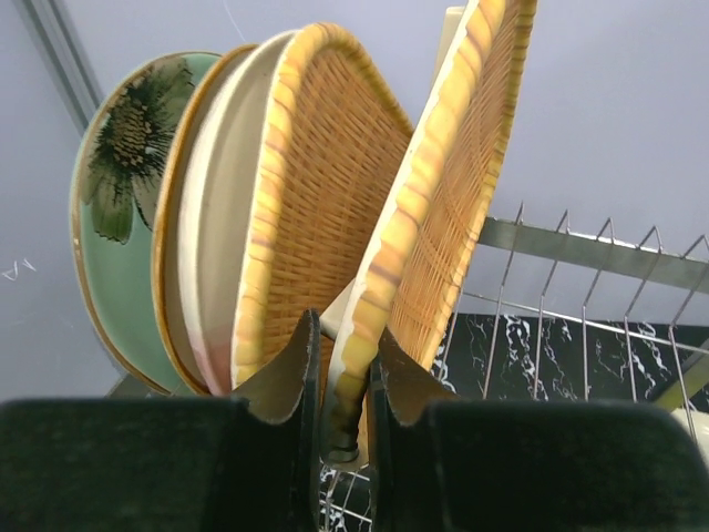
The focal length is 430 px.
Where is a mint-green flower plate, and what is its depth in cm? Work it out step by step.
Location: (126, 141)
Edge pixels: (124, 366), (150, 62)
Apparent span = √((150 - 124)² + (366 - 62)²) = 305 px
Real span ≈ 14.0 cm
Distance from the camera = focal length · real span / apparent span = 430 · 14.0 / 305 = 19.7 cm
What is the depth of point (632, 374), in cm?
63.5
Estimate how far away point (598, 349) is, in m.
0.683
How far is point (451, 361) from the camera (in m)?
0.671
